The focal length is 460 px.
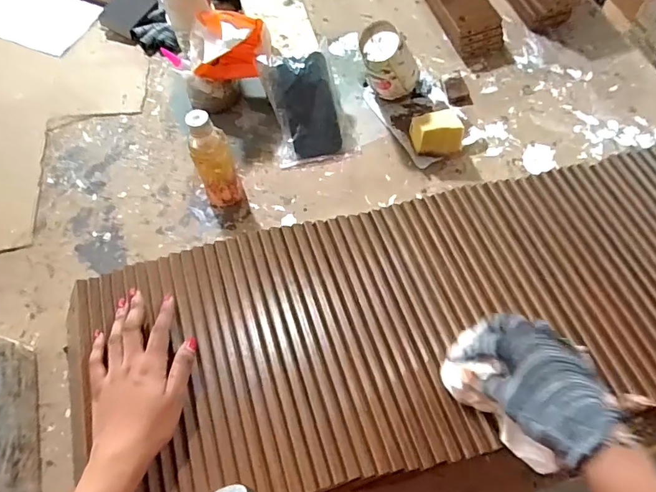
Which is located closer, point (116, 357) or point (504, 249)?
point (116, 357)

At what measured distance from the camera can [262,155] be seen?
764mm

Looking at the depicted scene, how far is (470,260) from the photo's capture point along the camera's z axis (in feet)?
1.827

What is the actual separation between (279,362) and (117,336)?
0.579 feet

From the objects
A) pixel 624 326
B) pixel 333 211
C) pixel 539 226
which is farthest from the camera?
pixel 333 211

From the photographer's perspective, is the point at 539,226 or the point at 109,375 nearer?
the point at 109,375

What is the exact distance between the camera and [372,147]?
2.532 feet

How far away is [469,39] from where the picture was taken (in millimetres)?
820

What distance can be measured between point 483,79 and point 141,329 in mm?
703

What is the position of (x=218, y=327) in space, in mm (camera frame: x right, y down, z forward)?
(-124, 92, 524)

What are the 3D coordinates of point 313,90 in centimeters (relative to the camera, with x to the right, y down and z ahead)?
(-2.2, -24.7, 72.8)

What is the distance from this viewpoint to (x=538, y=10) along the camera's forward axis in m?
0.857

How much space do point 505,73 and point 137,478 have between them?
828 millimetres

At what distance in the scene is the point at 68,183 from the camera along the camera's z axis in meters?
0.749

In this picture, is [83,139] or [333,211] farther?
[83,139]

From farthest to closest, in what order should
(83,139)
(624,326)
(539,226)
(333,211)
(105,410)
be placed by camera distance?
(83,139), (333,211), (539,226), (624,326), (105,410)

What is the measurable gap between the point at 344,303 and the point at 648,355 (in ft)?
1.077

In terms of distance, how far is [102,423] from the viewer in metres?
0.449

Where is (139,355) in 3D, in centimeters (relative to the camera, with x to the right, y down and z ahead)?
(-19.4, 11.2, 47.7)

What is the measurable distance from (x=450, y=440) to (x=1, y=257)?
0.669 meters

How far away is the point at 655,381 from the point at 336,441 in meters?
0.334

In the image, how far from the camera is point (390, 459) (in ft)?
1.489

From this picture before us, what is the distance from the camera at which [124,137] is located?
0.793 metres
